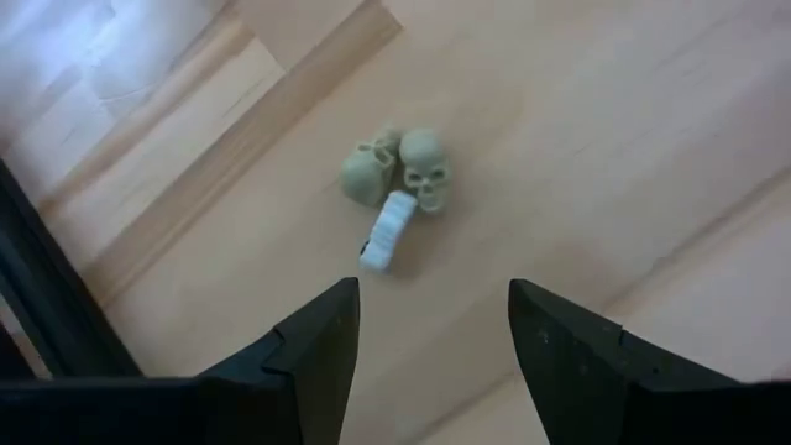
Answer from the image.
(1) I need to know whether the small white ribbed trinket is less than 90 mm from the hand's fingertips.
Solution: yes
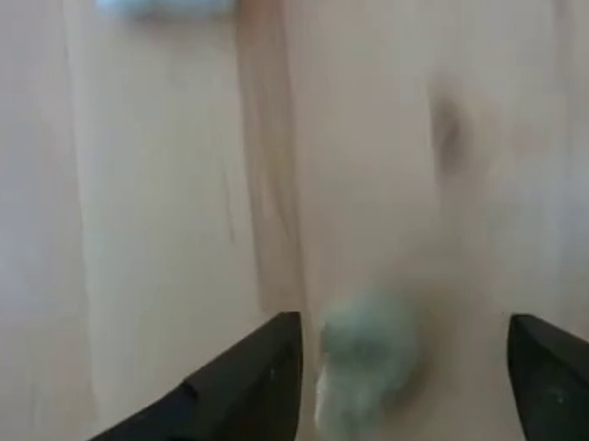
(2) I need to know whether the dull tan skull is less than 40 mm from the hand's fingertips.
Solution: yes
